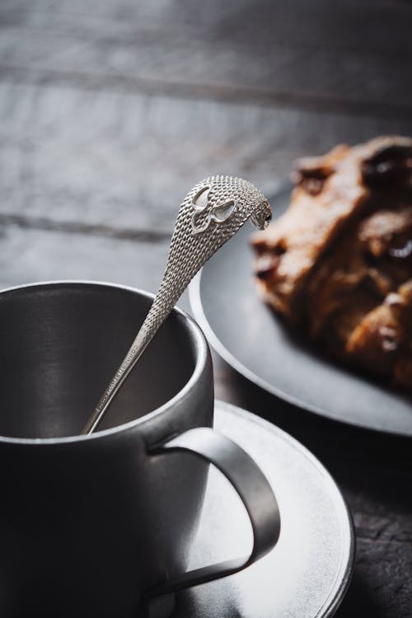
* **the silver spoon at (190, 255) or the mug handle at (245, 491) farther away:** silver spoon
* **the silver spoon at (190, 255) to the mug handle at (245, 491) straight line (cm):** 9
